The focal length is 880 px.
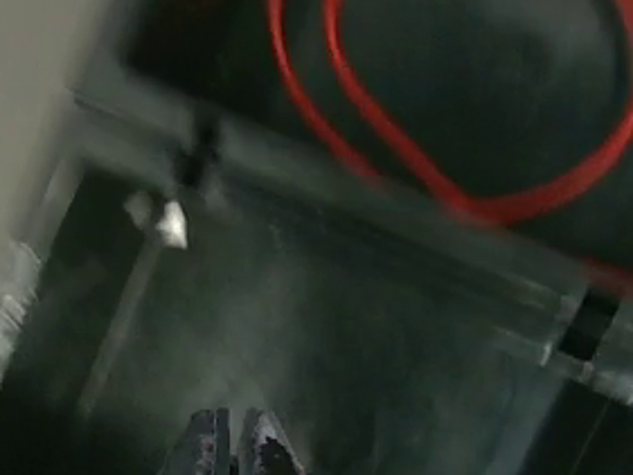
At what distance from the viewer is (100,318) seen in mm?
259

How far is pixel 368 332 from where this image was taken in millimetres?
266

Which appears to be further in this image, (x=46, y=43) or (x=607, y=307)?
(x=46, y=43)

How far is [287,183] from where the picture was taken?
19.3 cm

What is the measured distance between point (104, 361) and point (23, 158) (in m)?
0.071

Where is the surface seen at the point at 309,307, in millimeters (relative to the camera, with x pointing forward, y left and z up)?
(268, 2, -21)

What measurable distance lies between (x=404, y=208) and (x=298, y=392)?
9.8cm

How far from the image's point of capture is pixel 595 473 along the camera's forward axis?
0.816ft

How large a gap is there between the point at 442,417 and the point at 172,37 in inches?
5.27

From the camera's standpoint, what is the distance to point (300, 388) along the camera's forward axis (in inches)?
10.57

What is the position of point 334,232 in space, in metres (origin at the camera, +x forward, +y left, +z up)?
(0.192, -0.004, 0.001)

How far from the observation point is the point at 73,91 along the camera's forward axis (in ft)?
0.648

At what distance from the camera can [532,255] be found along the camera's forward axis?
0.187 metres

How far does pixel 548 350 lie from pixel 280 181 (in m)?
0.067

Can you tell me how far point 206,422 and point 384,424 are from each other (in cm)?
13.8

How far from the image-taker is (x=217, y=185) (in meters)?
0.195

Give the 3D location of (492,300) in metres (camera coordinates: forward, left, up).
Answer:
(0.188, -0.036, -0.013)

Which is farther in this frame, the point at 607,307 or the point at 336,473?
the point at 336,473

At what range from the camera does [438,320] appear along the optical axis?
26.4cm

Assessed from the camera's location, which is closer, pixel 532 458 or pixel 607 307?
pixel 607 307

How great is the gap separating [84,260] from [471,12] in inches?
5.20
